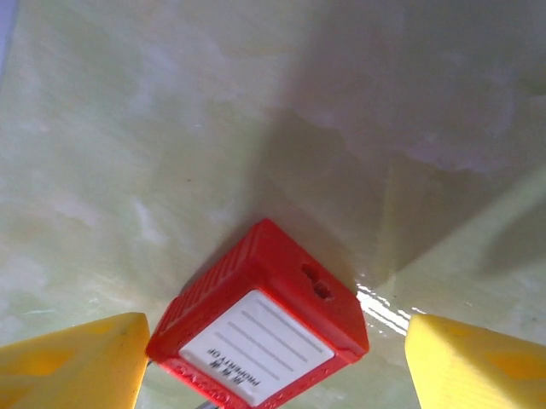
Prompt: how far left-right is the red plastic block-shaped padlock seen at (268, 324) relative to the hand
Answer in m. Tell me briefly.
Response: 0.002m left or so.

